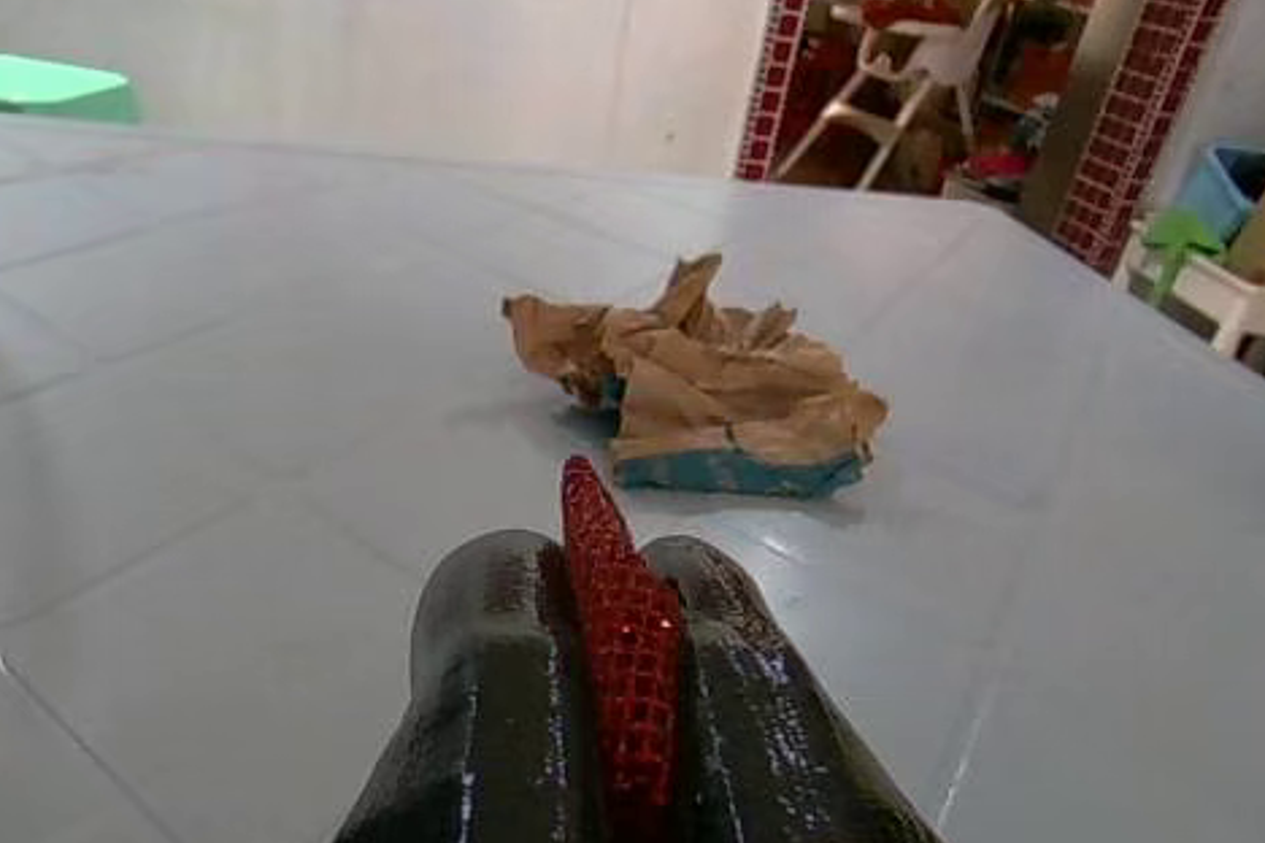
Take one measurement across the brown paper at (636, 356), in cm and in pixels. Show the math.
Real size: about 13.2 cm
Edges: (518, 353), (843, 363)
Size in the image = sqrt((843 - 518)^2 + (363 - 353)^2) = 325 px
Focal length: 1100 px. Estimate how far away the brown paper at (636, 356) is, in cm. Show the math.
Depth = focal length * real size / size in the image = 1100 * 13.2 / 325 = 44.7 cm
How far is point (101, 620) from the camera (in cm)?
29.5
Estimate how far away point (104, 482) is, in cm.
35.5
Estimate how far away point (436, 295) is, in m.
0.54
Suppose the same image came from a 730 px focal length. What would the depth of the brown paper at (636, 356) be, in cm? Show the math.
Depth = focal length * real size / size in the image = 730 * 13.2 / 325 = 29.6 cm
